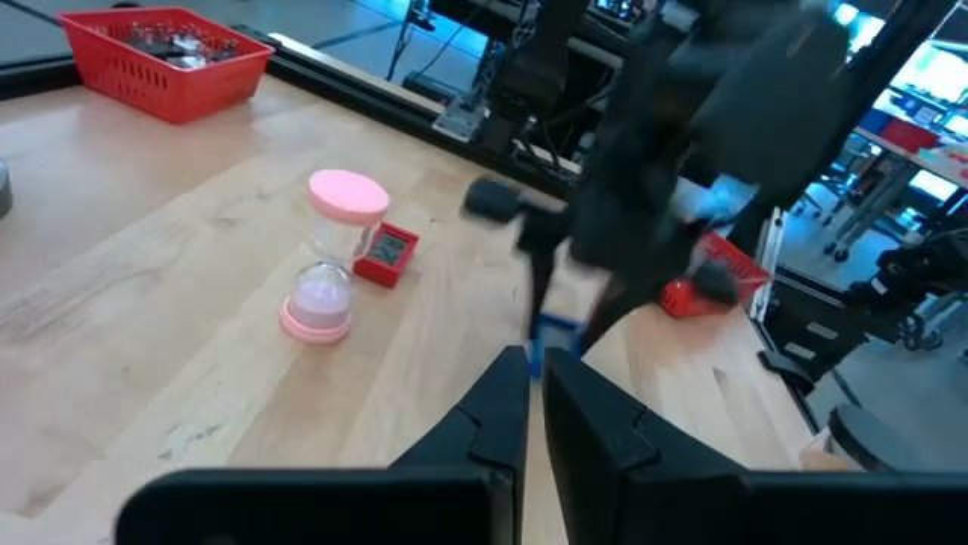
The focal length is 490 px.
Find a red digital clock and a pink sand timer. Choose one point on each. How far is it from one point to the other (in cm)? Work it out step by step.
Red digital clock: pixel (381, 265), depth ≈ 36.4 cm
Pink sand timer: pixel (351, 199), depth ≈ 25.9 cm
Offset in the image plane ≈ 3.3 cm
Depth offset = 36.4 − 25.9 = 10.5 cm
Distance = √(offset in the image plane² + depth offset²) = √(3.3² + 10.5²) = 11.0 cm
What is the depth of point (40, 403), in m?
0.215
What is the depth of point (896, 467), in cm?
26.2
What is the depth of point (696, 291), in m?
0.305
